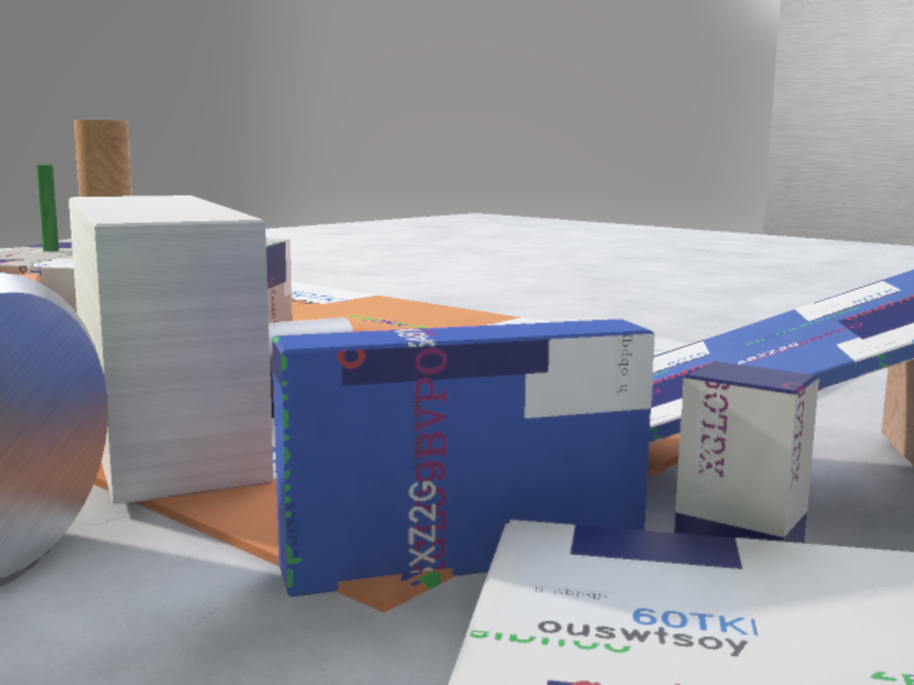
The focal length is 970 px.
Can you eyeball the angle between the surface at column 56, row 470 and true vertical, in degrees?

0

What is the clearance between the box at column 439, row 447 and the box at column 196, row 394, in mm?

51

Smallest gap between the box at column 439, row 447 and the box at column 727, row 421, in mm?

11

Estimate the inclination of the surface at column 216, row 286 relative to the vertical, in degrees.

0

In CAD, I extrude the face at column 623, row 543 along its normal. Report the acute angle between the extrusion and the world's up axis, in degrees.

0

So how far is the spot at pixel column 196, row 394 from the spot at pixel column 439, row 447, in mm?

85

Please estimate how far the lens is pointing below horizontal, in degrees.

12

